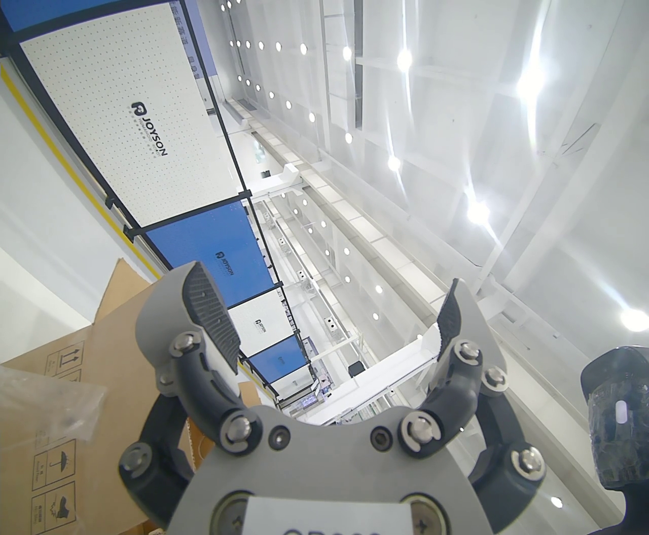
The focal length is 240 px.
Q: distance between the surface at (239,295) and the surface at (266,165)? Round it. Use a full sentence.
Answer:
Taking depth into account, the surface at (239,295) and the surface at (266,165) are 10.0 meters apart.
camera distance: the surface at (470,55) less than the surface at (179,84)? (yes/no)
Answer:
no
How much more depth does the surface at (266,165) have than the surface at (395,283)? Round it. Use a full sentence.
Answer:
The additional distance from the camera to the surface at (266,165), beyond the surface at (395,283), is 3.2 meters.
